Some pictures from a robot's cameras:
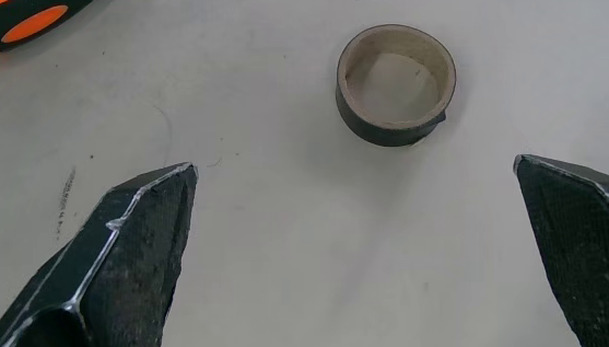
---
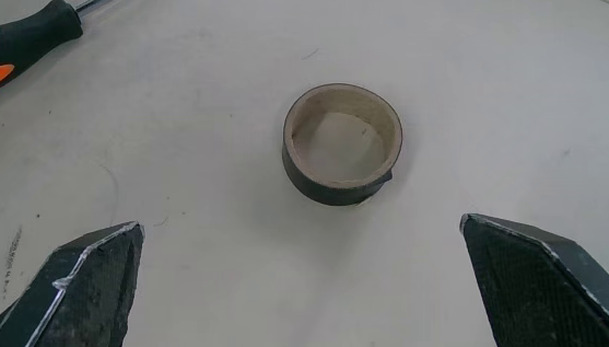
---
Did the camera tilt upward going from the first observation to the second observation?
yes

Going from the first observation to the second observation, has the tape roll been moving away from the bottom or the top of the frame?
the top

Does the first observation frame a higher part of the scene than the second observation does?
no

